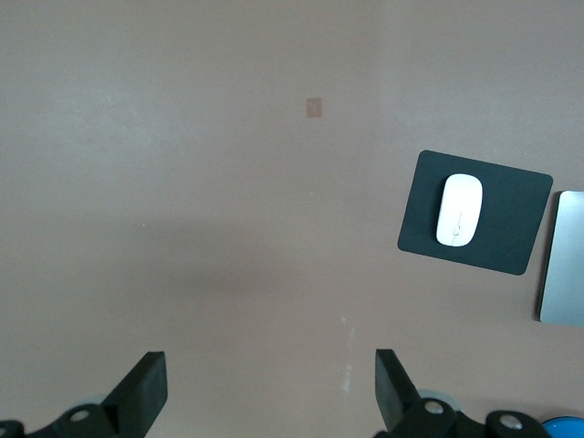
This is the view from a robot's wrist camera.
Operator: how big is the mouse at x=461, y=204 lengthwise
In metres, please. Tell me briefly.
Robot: Tip to tip, the mouse at x=461, y=204 measures about 0.111 m.
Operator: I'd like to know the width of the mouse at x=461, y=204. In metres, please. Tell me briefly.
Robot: In reality, the mouse at x=461, y=204 is 0.059 m wide.
